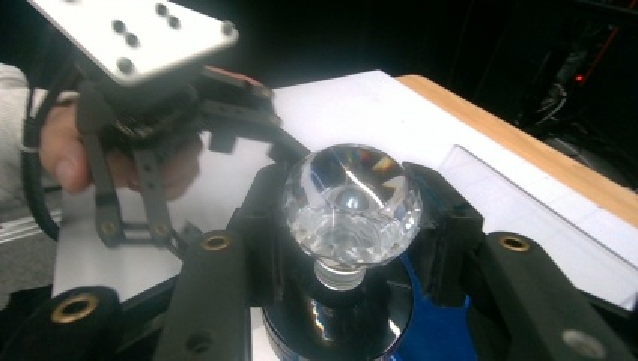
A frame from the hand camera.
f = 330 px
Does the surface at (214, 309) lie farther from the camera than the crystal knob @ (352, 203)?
No.
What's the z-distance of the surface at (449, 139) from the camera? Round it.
Close to 44cm.
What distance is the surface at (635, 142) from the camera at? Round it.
It's roughly 147cm from the lens.
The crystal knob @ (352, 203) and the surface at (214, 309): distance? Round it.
Estimated: 4cm.
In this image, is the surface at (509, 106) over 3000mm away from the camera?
No.
